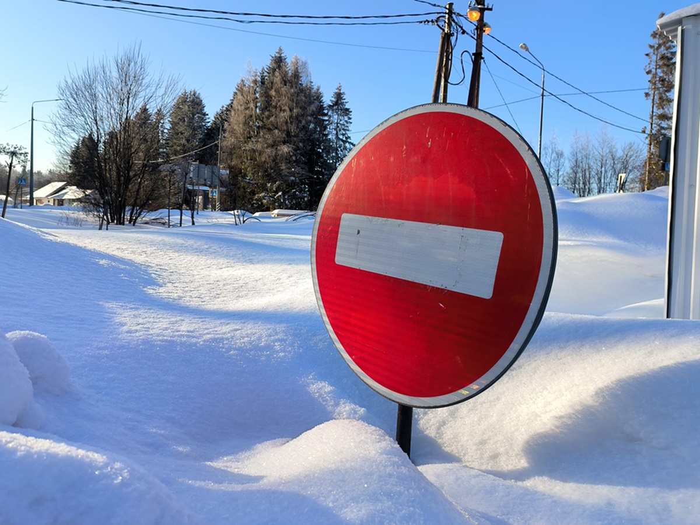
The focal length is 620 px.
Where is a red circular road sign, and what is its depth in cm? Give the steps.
Position in the image: (435, 252)
Edge pixels: (412, 406), (456, 105)
Apparent size = √((456 - 412)² + (406 - 105)²) = 304 px
True size ≈ 69.7 cm
Distance from the camera = focal length · true size / apparent size = 620 · 69.7 / 304 = 142.2 cm
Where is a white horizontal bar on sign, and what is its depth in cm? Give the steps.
Position in the image: (420, 252)
Edge pixels: (338, 237), (497, 265)
Apparent size = √((497 - 338)² + (265 - 237)²) = 161 px
True size ≈ 37.3 cm
Distance from the camera = focal length · true size / apparent size = 620 · 37.3 / 161 = 143.6 cm
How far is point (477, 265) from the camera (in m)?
1.39
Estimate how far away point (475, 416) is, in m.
1.57
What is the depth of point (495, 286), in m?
1.38
